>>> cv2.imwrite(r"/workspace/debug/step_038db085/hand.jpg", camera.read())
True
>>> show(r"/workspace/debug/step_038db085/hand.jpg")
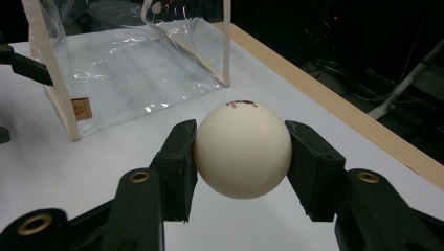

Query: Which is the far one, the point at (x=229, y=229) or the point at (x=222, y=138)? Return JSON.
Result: {"answer": "point at (x=229, y=229)"}
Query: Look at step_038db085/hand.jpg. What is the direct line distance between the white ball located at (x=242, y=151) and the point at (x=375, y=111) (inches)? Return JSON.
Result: {"answer_in": 64.7}
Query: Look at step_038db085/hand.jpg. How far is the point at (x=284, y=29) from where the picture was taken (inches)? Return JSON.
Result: {"answer_in": 58.6}
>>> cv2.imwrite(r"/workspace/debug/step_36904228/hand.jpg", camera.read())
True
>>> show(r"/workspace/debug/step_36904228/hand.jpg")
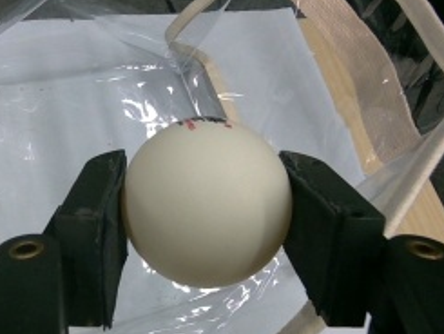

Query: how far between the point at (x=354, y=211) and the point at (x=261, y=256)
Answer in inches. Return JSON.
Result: {"answer_in": 0.9}
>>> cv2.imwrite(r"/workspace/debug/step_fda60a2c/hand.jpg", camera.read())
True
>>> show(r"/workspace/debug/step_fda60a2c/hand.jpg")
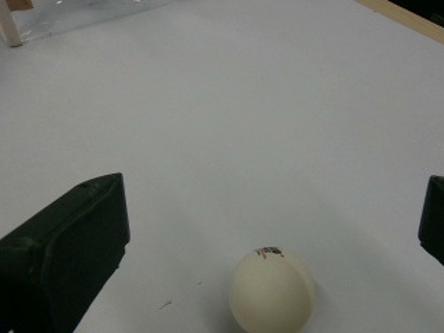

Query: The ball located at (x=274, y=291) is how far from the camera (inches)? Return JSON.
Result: {"answer_in": 4.7}
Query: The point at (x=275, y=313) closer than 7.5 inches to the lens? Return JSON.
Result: {"answer": true}
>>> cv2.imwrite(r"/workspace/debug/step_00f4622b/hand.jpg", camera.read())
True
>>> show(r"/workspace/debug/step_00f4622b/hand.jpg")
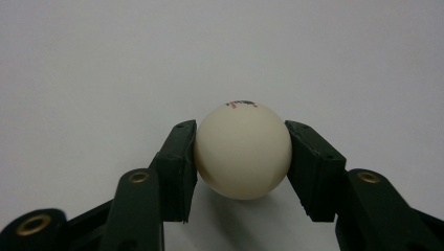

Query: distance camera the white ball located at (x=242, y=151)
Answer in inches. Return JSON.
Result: {"answer_in": 2.8}
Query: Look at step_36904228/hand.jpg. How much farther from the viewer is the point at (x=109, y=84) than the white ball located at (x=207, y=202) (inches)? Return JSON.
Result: {"answer_in": 9.9}
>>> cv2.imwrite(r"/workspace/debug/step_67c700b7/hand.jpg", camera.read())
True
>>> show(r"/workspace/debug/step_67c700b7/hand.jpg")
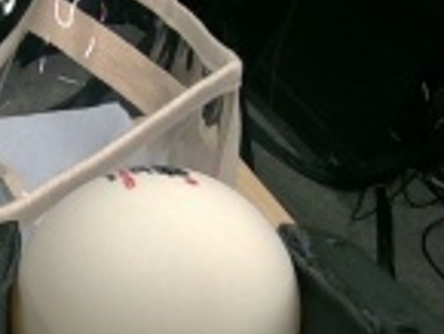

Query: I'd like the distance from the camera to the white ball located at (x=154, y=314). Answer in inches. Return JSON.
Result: {"answer_in": 3.0}
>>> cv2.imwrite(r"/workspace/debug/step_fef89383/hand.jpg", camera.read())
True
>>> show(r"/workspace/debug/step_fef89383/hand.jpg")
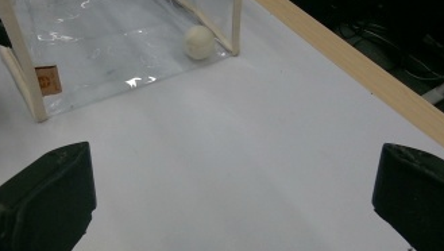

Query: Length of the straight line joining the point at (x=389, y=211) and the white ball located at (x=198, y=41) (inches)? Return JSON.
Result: {"answer_in": 11.8}
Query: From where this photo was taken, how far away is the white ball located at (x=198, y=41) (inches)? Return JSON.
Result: {"answer_in": 13.7}
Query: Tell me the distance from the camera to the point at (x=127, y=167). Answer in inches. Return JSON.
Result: {"answer_in": 10.2}
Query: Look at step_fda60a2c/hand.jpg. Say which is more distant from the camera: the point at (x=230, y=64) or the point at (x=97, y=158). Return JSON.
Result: {"answer": "point at (x=230, y=64)"}
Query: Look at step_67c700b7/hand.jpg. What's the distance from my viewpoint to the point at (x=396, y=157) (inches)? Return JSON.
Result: {"answer_in": 66.4}
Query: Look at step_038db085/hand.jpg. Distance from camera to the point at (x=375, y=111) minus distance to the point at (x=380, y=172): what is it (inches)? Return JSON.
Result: {"answer_in": 43.4}
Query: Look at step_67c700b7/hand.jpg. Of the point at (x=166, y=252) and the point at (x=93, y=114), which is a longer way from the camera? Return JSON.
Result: {"answer": "point at (x=93, y=114)"}
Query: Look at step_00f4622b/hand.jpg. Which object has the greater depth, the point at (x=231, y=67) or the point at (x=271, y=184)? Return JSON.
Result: {"answer": "point at (x=231, y=67)"}
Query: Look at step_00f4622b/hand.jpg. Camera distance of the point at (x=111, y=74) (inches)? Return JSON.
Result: {"answer_in": 5.9}
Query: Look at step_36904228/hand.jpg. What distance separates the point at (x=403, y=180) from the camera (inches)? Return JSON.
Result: {"answer_in": 5.3}
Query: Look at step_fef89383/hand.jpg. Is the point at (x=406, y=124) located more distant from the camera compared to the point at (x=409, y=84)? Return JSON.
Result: {"answer": false}
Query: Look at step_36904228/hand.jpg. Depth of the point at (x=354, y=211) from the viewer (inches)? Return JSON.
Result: {"answer_in": 2.9}
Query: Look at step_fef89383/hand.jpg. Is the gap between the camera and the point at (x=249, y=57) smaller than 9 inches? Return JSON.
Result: {"answer": false}
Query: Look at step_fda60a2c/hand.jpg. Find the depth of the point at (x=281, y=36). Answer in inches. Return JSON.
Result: {"answer_in": 12.0}
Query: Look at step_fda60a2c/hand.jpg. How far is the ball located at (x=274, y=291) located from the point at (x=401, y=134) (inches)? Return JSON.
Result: {"answer_in": 7.0}
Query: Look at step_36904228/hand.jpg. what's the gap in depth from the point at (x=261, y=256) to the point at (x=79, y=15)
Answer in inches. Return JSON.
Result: {"answer_in": 10.0}
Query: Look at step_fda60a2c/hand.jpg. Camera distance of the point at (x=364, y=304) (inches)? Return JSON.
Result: {"answer_in": 5.9}
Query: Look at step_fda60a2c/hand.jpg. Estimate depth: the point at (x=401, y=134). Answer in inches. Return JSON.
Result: {"answer_in": 8.9}
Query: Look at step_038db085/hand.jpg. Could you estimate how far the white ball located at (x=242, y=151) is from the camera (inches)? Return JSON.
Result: {"answer_in": 3.0}
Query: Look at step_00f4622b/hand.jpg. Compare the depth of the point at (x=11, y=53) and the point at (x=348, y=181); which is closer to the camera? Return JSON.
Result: {"answer": "point at (x=348, y=181)"}
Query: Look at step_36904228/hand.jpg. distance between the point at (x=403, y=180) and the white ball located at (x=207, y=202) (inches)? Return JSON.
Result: {"answer_in": 3.1}
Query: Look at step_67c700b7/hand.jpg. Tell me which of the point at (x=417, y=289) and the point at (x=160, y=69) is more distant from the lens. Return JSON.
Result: {"answer": "point at (x=417, y=289)"}
